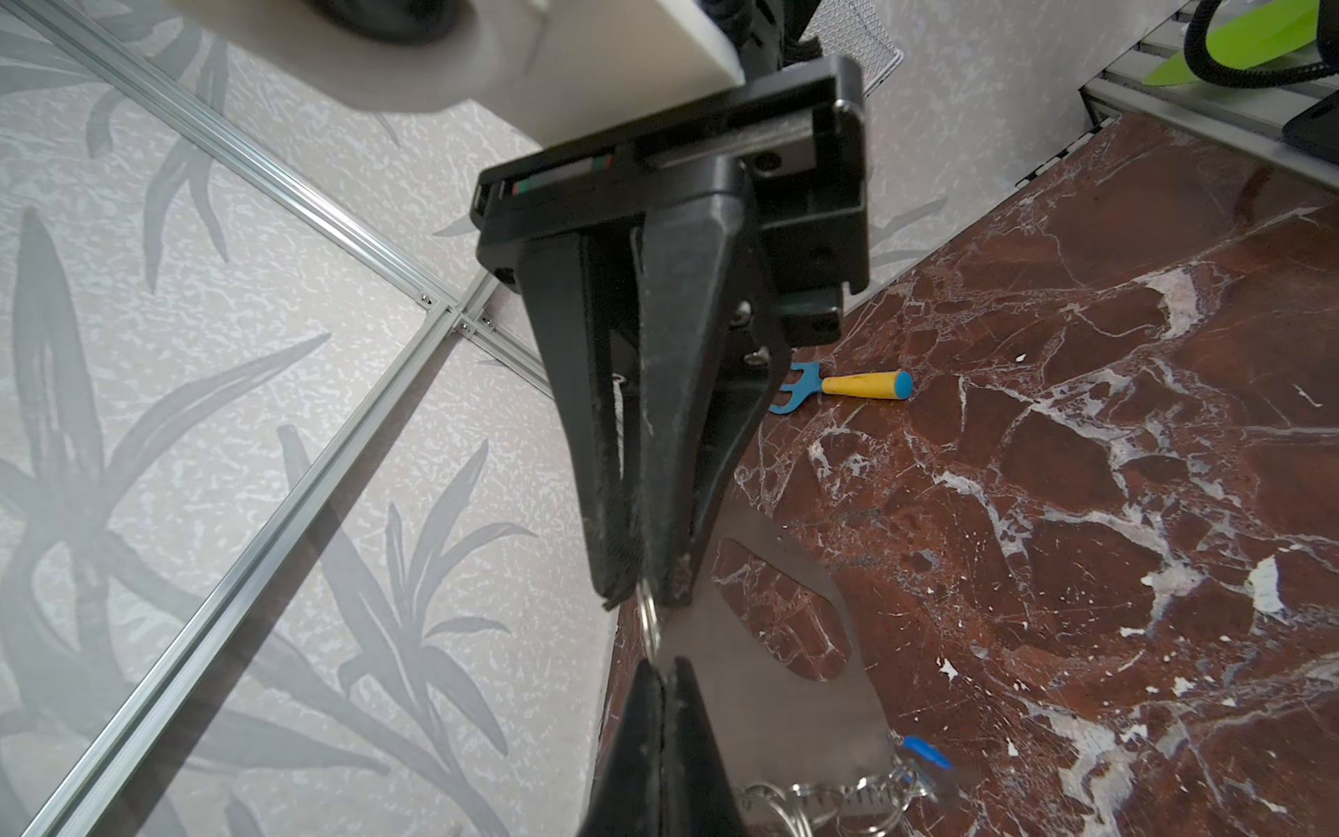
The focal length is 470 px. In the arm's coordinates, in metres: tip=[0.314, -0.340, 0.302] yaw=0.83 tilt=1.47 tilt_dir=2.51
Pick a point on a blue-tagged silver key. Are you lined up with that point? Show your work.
Blue-tagged silver key: at (925, 751)
Spot straight below the gripper: below the image
Gap right in the image ≈ -0.067 m
Gap up in the image ≈ 0.079 m
Image right, in the arm's axes = (cos(yaw), sin(yaw)) = (cos(0.83), sin(0.83)) = (0.675, 0.738)
Image up, in the arm's axes = (-sin(yaw), cos(yaw)) = (-0.738, 0.675)
Move = gap right × image right + gap up × image up = -0.067 × (0.675, 0.738) + 0.079 × (-0.738, 0.675) = (-0.104, 0.004) m
New position = tip + move = (0.314, -0.340) + (-0.104, 0.004) = (0.210, -0.336) m
Distance to move = √((-0.104)² + 0.004²) = 0.104 m
Lined up (within 0.02 m)? 0.104 ≥ 0.02, so no
